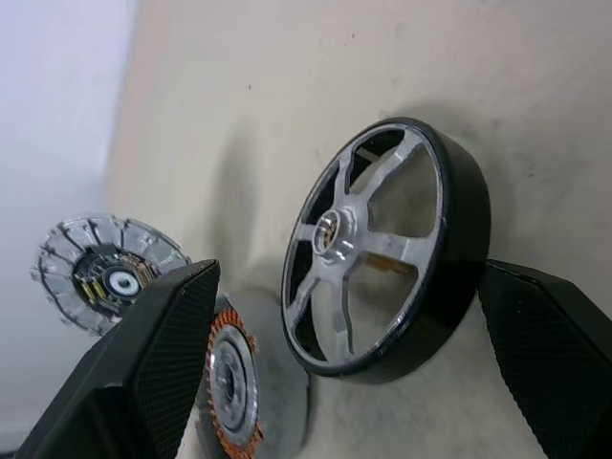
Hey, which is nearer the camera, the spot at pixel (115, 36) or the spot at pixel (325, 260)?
the spot at pixel (325, 260)

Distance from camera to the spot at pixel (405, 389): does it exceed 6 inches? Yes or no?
no

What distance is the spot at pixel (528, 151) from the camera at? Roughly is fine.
around 4 inches

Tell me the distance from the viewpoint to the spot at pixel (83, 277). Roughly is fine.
around 8 inches

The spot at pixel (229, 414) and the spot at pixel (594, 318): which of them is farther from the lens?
the spot at pixel (229, 414)

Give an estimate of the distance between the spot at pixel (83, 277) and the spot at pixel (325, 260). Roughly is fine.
around 7 inches

